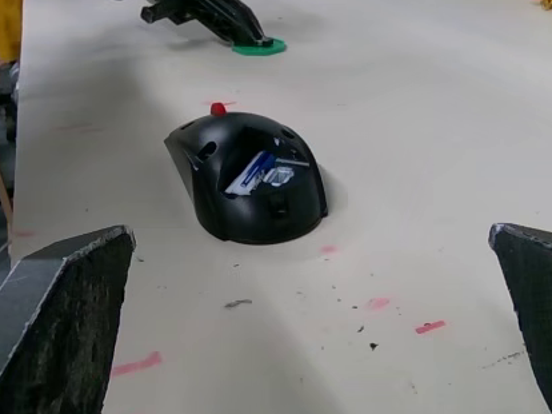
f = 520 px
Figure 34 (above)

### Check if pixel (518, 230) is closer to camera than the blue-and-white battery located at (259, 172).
yes

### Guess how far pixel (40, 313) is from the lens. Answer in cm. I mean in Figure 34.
around 6.3 centimeters

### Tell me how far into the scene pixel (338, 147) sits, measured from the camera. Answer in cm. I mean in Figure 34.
around 29.3 centimeters

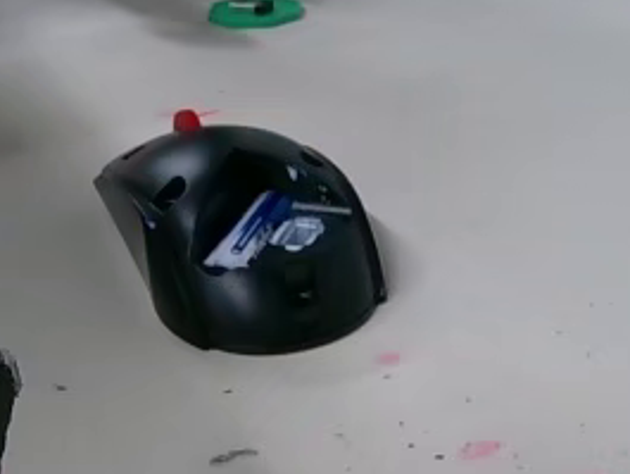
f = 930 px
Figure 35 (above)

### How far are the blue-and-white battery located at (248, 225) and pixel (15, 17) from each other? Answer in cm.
around 33.2 centimeters

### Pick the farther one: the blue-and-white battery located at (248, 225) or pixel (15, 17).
pixel (15, 17)

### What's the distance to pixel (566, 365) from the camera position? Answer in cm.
around 21.0 centimeters

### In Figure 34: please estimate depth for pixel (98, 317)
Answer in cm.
around 8.2 centimeters

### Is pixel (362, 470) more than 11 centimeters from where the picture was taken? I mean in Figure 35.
yes

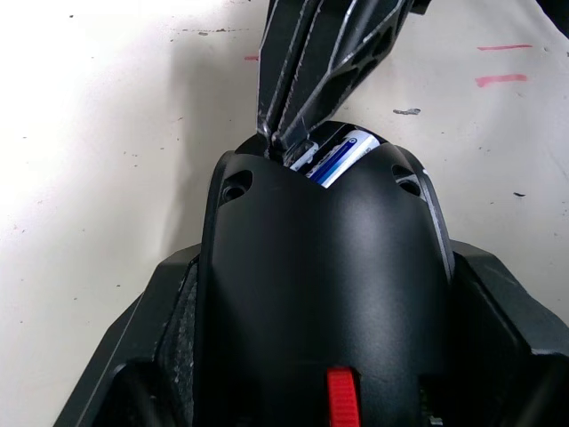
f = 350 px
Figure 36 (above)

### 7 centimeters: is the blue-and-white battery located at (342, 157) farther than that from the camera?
yes

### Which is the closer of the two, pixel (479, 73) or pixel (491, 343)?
pixel (491, 343)

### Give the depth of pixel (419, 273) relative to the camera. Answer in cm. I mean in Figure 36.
around 7.5 centimeters

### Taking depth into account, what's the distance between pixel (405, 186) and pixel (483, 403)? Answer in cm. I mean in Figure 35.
around 10.8 centimeters

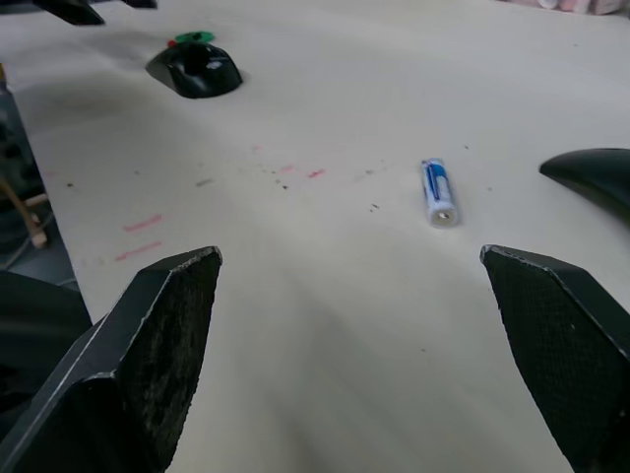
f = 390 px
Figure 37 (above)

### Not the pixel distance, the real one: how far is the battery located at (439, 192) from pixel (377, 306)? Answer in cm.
around 7.6 centimeters

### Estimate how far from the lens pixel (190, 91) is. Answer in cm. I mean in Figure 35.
around 37.9 centimeters

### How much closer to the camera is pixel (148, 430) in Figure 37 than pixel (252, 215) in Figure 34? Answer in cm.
15.3 centimeters

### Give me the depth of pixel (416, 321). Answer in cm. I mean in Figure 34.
around 17.6 centimeters

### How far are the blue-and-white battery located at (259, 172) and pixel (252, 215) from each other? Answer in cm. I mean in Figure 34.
around 2.1 centimeters

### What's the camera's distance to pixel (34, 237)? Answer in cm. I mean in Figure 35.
around 27.4 centimeters

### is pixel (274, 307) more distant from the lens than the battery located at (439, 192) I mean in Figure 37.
no

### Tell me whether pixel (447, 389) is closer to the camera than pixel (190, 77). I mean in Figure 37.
yes

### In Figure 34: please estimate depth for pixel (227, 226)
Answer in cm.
around 21.7 centimeters

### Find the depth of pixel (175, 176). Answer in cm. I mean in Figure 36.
around 11.4 centimeters

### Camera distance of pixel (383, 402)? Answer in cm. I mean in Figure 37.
around 11.9 centimeters

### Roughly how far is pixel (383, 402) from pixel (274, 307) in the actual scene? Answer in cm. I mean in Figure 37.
around 5.4 centimeters

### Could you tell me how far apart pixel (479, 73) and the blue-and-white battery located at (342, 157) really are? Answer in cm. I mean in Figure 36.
around 8.7 centimeters

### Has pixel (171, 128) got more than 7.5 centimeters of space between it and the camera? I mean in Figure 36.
yes

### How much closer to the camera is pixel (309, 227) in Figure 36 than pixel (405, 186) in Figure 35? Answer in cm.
21.5 centimeters

